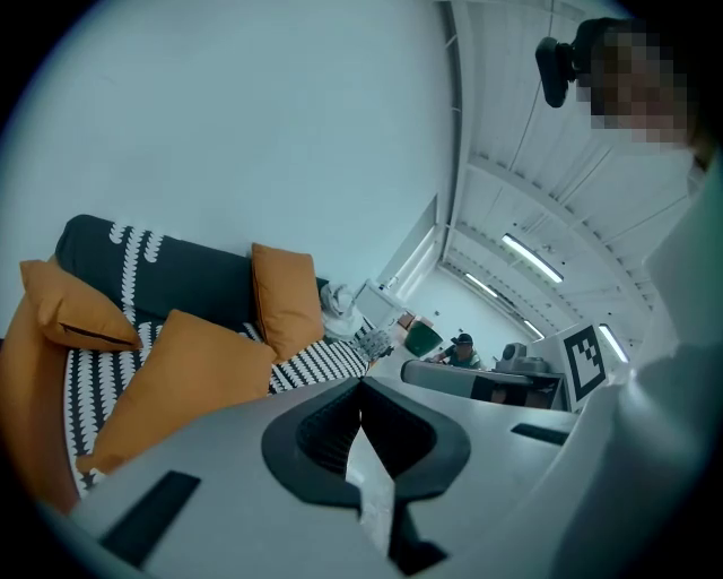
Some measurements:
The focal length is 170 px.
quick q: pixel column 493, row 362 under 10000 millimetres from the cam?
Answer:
Yes
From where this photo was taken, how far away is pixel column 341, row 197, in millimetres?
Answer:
About 901 millimetres.
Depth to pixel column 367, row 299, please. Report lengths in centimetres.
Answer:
Looks like 188.1 centimetres.
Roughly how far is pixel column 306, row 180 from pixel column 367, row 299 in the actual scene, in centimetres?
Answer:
It's about 138.2 centimetres.
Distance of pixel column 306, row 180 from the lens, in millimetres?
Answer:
I'd say 679 millimetres.
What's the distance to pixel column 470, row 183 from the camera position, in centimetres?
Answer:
Roughly 198.9 centimetres from the viewpoint.
